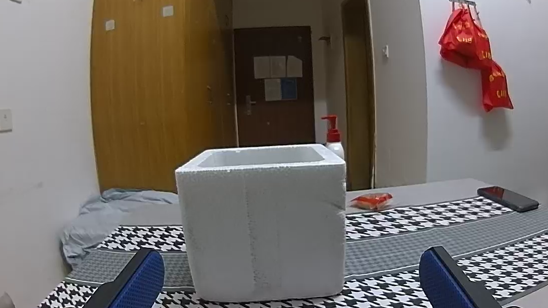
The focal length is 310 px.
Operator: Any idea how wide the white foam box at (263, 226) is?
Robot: about 176 millimeters
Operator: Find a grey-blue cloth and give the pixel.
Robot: (108, 216)
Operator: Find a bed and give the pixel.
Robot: This photo doesn't show any bed.
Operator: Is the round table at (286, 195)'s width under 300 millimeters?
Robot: I'd need a view that shows the round table, and this one doesn't.
